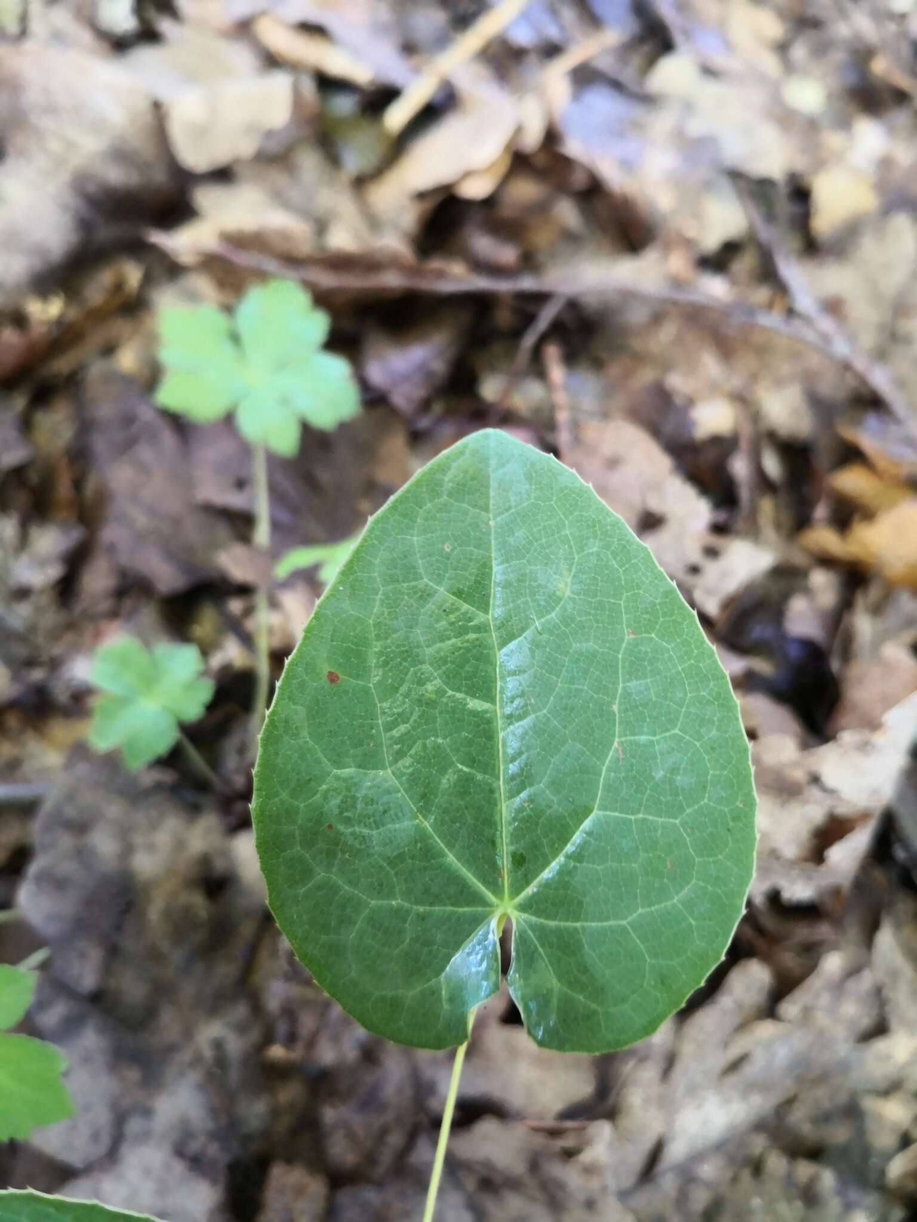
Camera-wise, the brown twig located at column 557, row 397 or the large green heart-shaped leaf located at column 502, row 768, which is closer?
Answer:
the large green heart-shaped leaf
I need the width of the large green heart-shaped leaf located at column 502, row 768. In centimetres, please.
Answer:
roughly 7.0 centimetres
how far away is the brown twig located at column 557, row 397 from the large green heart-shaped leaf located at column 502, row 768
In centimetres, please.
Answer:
roughly 13.5 centimetres
